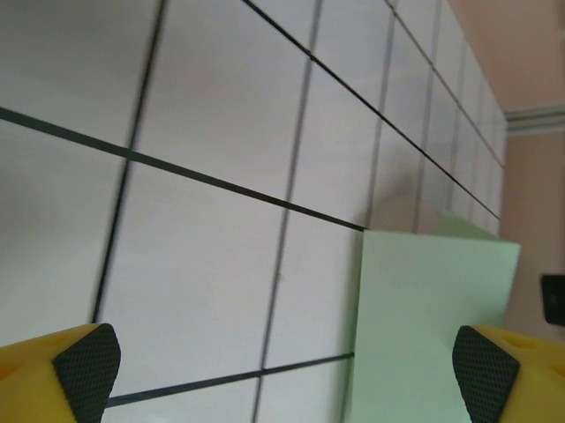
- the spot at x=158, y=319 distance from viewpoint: 15.4 cm
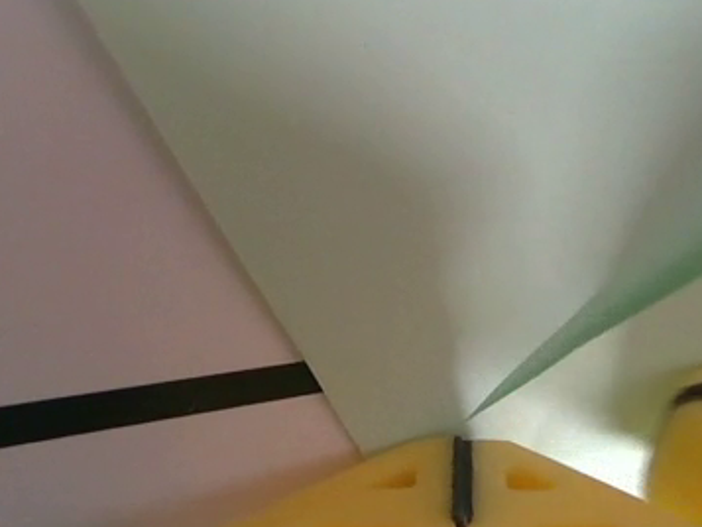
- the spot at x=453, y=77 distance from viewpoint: 7.9 cm
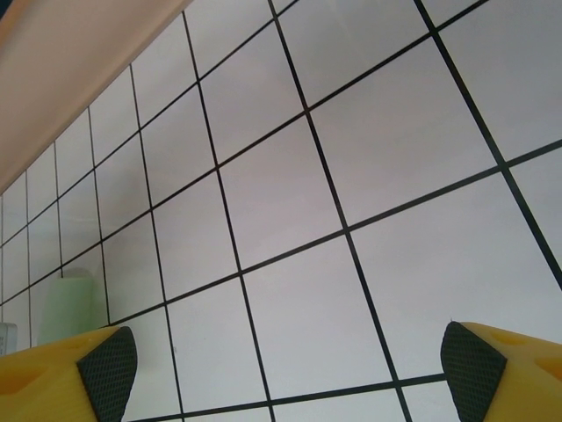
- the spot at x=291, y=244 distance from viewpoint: 26.4 cm
